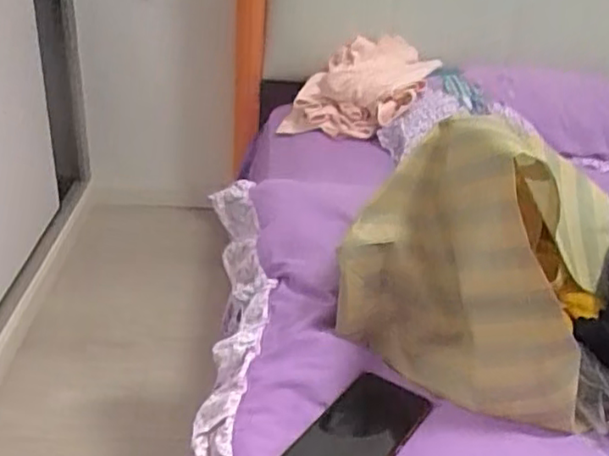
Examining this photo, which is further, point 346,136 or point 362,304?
point 346,136

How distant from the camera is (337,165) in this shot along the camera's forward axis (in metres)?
1.499

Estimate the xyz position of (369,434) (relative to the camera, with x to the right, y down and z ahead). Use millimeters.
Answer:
(74, 234, 726)

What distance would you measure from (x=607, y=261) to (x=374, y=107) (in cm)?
82.1

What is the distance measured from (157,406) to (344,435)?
591 mm

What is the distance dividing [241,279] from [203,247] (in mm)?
988

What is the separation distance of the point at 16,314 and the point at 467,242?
119.9cm

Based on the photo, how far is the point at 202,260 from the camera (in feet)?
5.764

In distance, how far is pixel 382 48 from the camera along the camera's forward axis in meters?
1.577

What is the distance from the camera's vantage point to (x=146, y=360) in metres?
1.396

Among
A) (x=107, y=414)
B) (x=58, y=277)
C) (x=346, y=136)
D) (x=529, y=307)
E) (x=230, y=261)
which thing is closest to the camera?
(x=529, y=307)

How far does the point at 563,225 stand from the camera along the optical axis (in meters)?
0.726

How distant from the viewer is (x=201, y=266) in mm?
1745

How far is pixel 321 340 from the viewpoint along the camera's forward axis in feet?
2.184

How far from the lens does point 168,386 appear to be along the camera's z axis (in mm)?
1316

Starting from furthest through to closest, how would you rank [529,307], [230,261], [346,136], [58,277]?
[58,277] > [346,136] > [230,261] > [529,307]

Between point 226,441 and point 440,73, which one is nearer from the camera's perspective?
point 226,441

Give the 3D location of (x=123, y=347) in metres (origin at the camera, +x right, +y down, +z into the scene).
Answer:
(-0.398, 0.264, 1.427)

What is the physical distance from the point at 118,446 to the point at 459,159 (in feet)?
2.863

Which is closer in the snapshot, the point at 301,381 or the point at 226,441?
the point at 226,441

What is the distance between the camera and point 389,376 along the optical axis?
0.654m

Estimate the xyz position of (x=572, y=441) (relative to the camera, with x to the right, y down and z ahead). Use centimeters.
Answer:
(24.2, 19.3, 57.5)

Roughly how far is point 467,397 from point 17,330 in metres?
1.129
